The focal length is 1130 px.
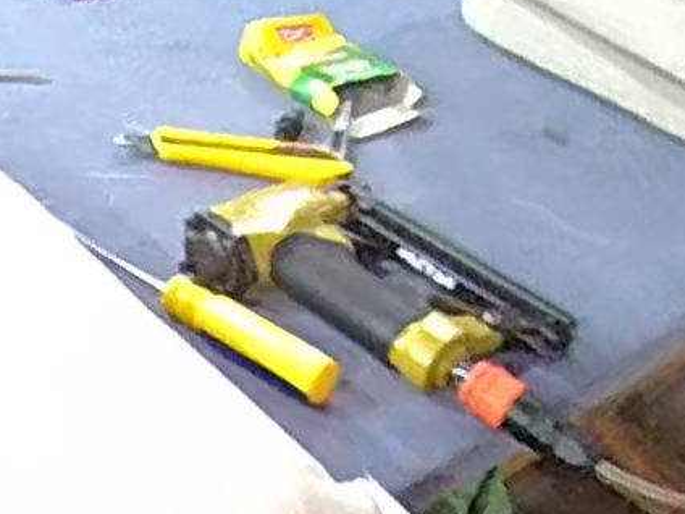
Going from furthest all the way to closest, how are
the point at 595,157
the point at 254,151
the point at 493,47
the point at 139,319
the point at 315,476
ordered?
the point at 493,47 → the point at 595,157 → the point at 254,151 → the point at 139,319 → the point at 315,476

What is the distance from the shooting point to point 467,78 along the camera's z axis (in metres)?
0.92

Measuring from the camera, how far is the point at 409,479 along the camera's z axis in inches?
22.59

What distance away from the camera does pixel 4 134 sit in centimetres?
75.7

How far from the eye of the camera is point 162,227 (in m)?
0.70

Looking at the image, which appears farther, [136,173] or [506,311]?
[136,173]

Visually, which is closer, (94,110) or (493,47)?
(94,110)

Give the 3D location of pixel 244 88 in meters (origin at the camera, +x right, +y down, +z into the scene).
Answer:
(-0.076, -0.131, 0.867)

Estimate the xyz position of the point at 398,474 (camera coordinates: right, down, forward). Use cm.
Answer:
(2.8, 10.9, 57.4)

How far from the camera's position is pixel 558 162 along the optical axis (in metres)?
0.86

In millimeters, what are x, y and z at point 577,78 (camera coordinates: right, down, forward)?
(194, -148, 940)

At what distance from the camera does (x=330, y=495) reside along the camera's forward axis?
47.8 centimetres

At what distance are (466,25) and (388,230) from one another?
0.37 meters

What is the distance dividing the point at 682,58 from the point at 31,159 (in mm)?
461

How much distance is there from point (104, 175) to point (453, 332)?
271 mm

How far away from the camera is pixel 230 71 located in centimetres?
89.0

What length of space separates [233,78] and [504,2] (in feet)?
0.82

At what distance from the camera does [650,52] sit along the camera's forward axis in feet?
2.72

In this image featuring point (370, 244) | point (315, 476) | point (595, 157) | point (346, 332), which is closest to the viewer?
point (315, 476)

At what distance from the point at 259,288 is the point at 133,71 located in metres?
0.30

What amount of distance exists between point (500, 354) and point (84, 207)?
0.910ft

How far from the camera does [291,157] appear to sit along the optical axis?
78.4 cm

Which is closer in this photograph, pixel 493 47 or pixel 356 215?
pixel 356 215
